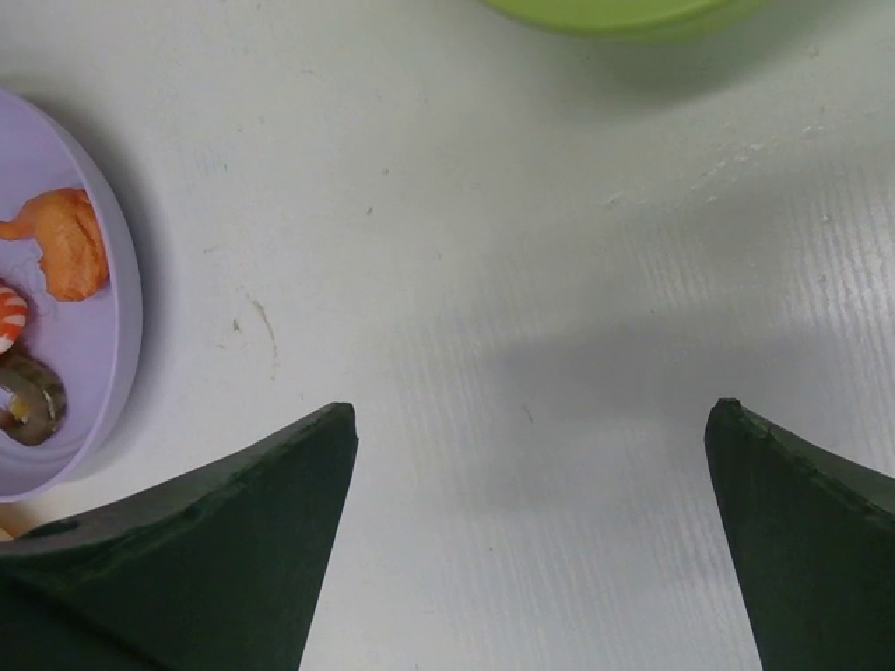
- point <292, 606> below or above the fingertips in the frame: Below.
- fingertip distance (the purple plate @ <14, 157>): 312 millimeters.
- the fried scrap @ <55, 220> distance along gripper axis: 129 millimeters.
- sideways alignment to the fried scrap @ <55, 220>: Left 212 millimeters.
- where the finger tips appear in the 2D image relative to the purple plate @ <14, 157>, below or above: Below.
